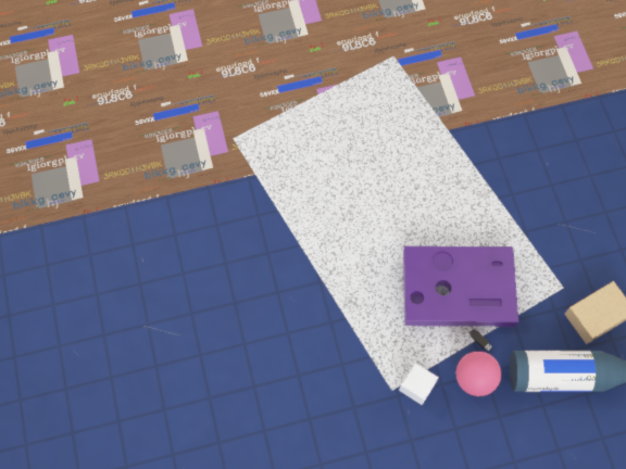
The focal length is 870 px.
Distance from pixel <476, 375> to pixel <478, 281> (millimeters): 140 millimetres
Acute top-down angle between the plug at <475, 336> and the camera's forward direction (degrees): 40°
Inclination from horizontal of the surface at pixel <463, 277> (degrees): 0°
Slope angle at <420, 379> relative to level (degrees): 0°
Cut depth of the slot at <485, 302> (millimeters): 6 millimetres
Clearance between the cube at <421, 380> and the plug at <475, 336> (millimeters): 79 millimetres
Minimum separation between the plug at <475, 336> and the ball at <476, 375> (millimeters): 19 millimetres
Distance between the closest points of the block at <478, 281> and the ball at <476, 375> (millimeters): 44 millimetres
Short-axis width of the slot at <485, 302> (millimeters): 11 millimetres
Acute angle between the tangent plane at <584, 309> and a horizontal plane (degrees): 0°
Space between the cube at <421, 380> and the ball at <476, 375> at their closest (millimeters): 24 millimetres
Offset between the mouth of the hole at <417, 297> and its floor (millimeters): 9 millimetres
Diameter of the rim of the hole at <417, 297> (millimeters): 19 millimetres
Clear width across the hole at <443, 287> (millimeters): 22 millimetres
